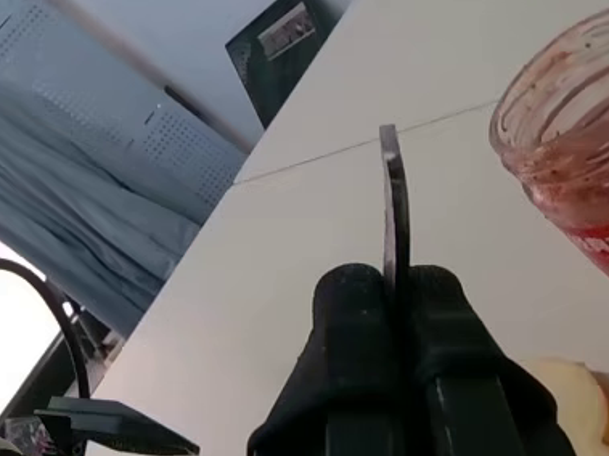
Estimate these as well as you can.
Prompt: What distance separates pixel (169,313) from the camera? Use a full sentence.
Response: Pixel (169,313) sits 0.621 m from the camera.

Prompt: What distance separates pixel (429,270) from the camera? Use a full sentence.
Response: Pixel (429,270) sits 0.092 m from the camera.

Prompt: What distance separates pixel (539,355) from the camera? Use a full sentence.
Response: Pixel (539,355) sits 0.226 m from the camera.

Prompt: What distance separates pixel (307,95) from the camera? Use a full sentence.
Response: Pixel (307,95) sits 0.707 m from the camera.

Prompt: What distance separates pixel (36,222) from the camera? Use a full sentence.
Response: Pixel (36,222) sits 1.354 m from the camera.

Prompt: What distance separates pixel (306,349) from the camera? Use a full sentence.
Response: Pixel (306,349) sits 0.077 m from the camera.

